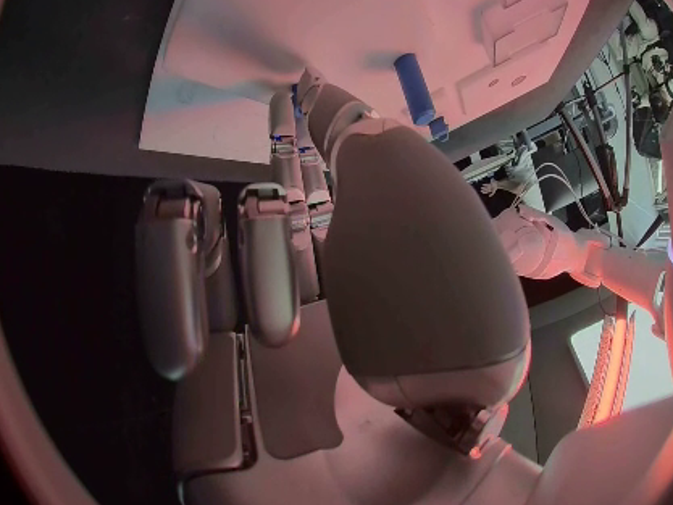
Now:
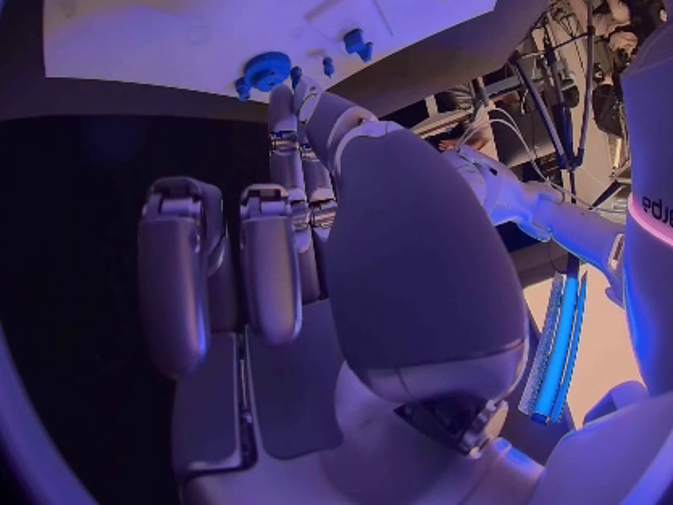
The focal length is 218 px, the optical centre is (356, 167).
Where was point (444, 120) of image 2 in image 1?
[487, 166]
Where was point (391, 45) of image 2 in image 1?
[461, 121]
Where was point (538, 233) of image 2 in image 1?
[589, 280]
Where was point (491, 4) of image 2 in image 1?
[547, 77]
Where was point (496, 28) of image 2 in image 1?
[547, 92]
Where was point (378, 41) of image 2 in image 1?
[453, 121]
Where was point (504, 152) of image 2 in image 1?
[549, 197]
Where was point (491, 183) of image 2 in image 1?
[548, 239]
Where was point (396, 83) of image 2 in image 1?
[455, 146]
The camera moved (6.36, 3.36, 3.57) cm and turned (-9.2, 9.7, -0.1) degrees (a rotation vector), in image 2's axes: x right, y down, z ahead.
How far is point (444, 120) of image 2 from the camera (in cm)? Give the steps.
Match in image 1: (487, 166)
Lens distortion: too large to triangulate
Depth by eye ≈ 155.6 cm
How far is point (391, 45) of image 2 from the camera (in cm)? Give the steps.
Match in image 1: (461, 121)
Lens distortion: too large to triangulate
Depth by eye ≈ 30.6 cm
